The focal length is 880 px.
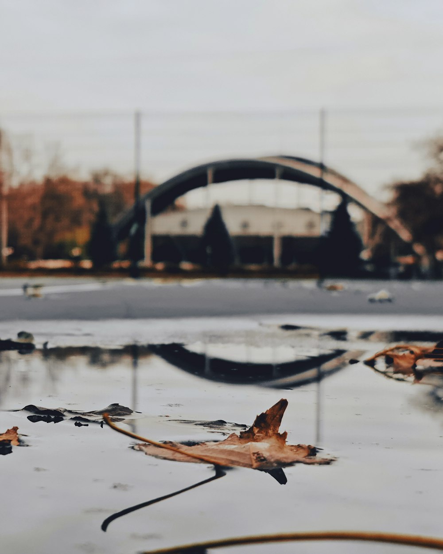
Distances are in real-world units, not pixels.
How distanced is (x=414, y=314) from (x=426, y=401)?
12998 mm

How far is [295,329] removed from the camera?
14.9 metres

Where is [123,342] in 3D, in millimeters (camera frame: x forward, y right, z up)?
(12016, -1338, -895)

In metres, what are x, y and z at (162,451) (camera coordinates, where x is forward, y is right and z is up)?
(4.79, -0.32, -0.95)

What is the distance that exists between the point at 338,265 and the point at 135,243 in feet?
66.6

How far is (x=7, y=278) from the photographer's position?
157 feet

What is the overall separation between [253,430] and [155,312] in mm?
14317

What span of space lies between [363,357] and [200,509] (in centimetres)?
683

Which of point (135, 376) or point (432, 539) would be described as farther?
point (135, 376)

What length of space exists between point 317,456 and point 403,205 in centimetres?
6562

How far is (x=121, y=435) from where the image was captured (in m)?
5.41

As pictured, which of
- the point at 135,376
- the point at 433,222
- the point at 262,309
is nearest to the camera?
the point at 135,376

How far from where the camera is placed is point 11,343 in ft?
37.3

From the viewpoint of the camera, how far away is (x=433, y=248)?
71.4 m

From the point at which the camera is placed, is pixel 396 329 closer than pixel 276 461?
No

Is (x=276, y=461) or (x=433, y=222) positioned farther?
(x=433, y=222)

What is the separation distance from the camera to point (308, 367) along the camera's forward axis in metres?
9.32

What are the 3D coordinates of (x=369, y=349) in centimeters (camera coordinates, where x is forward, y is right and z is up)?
(1141, 193, -94)

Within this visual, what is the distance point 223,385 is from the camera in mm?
7902

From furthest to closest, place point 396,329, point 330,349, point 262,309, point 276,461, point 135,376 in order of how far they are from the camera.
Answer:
point 262,309, point 396,329, point 330,349, point 135,376, point 276,461

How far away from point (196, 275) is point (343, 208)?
13857 millimetres

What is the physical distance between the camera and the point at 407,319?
17.7m

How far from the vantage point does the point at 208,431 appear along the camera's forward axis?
553 cm
